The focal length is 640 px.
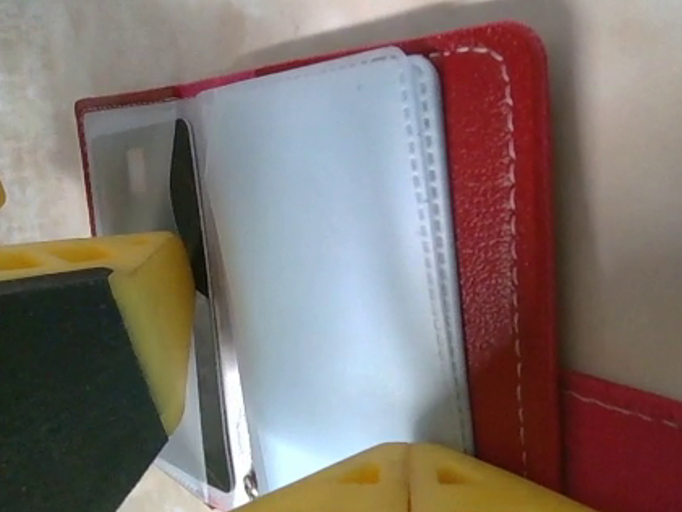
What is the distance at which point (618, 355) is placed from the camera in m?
0.070

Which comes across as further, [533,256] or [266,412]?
[266,412]

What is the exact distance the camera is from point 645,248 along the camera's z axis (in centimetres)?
6.5

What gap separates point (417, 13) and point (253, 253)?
0.051 m

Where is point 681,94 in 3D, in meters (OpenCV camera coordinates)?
(0.034, -0.016, 0.059)

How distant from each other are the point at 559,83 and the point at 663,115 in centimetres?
1.3

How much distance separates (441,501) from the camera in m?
0.073

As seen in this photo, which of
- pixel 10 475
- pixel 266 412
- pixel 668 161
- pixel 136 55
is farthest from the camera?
pixel 136 55

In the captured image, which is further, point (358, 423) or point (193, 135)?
point (193, 135)

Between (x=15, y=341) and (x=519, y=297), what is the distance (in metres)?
0.072

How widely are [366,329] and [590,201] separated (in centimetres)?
3.9

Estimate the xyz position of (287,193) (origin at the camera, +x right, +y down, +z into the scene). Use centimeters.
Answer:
(-0.8, -1.0, 10.3)

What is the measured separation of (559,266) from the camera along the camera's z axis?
7.4 cm

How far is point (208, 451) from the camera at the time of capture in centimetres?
16.0

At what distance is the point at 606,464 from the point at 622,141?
0.120 feet

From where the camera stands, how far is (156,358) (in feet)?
0.387

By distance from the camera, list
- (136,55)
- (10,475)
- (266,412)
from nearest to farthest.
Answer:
(10,475)
(266,412)
(136,55)

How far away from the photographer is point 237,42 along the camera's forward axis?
12.6cm

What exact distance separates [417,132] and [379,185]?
1.0cm

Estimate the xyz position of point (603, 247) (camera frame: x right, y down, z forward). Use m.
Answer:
(0.030, -0.001, 0.069)

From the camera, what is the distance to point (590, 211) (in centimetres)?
7.0

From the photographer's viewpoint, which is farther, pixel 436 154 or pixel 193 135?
pixel 193 135

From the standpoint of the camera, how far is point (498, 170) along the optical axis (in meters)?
0.072
